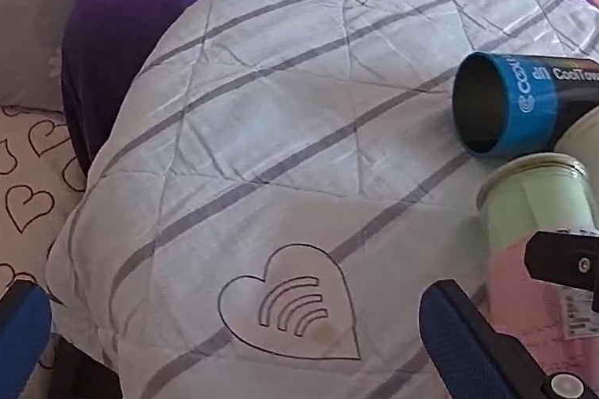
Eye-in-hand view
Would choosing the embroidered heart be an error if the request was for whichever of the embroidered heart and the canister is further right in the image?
Yes.
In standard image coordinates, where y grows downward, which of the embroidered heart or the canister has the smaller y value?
The canister.
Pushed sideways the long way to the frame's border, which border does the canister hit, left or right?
Left.
